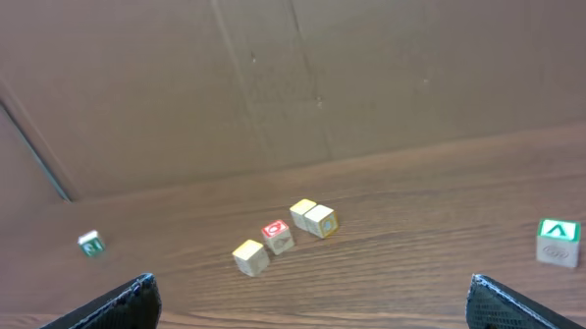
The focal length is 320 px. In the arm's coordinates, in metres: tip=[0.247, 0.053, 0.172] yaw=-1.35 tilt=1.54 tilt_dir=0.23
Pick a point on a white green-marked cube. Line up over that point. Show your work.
White green-marked cube: at (559, 232)
Spot straight below the gripper: below the image
Offset right in the image ≈ 0.185 m
Offset up in the image ≈ 0.159 m
Image right, in the arm's axes = (cos(yaw), sin(yaw)) = (cos(-1.35), sin(-1.35)) = (0.219, -0.976)
Image up, in the arm's axes = (-sin(yaw), cos(yaw)) = (0.976, 0.219)
Move = offset right · image right + offset up · image up = 0.185 · (0.219, -0.976) + 0.159 · (0.976, 0.219) = (0.196, -0.146) m
New position = tip + move = (0.247, 0.053) + (0.196, -0.146) = (0.443, -0.093) m
Length of the move = √(0.196² + (-0.146)²) = 0.244 m
Lined up before the move (within 0.02 m)? 0.244 ≥ 0.02, so no
